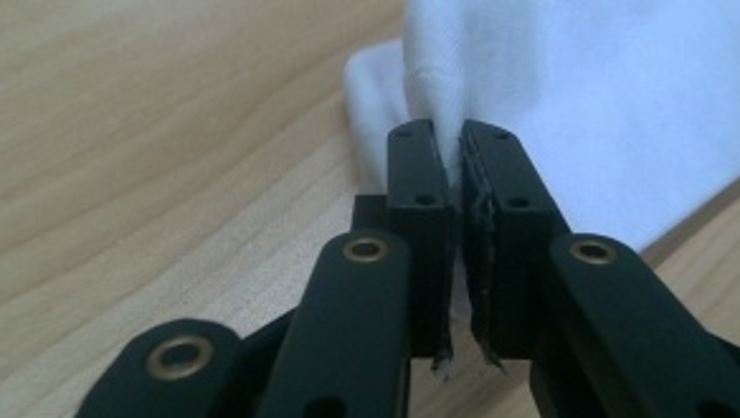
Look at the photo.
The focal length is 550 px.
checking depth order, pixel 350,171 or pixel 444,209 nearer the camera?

Pixel 444,209

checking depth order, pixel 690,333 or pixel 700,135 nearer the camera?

Pixel 690,333

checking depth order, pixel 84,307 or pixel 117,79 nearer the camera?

Pixel 84,307

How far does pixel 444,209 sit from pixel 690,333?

Approximately 1.4 in

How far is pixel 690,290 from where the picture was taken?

Approximately 5.4 in

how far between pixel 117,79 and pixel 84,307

Approximately 2.6 in

